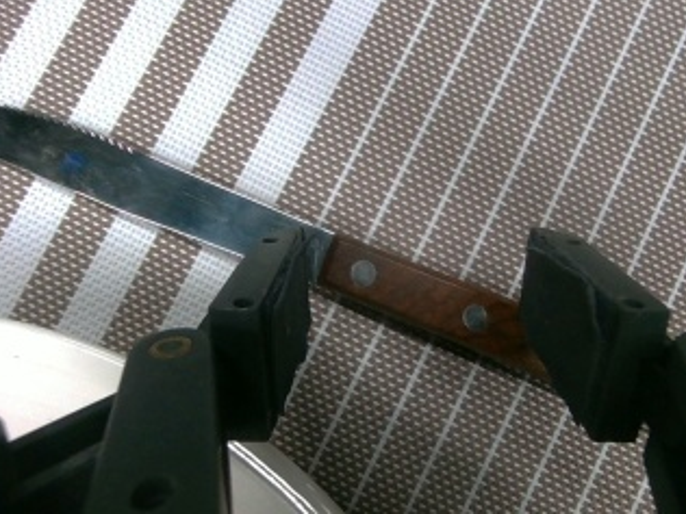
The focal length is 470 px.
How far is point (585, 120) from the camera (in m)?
0.122
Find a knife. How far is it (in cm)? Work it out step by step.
Position in the image: (448, 309)
Edges: (230, 251), (250, 200)
Apparent size = √((250 - 230)² + (251 - 200)²) = 55 px
True size ≈ 1.3 cm
Depth = focal length × true size / apparent size = 470 × 1.3 / 55 = 11.1 cm
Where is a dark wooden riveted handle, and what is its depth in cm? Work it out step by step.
Position in the image: (422, 298)
Edges: (430, 331), (453, 277)
Apparent size = √((453 - 430)² + (331 - 277)²) = 59 px
True size ≈ 1.4 cm
Depth = focal length × true size / apparent size = 470 × 1.4 / 59 = 11.2 cm
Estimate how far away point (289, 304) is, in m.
0.081
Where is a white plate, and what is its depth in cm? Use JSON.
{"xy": [5, 367], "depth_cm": 8.2}
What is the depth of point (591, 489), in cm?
11.6
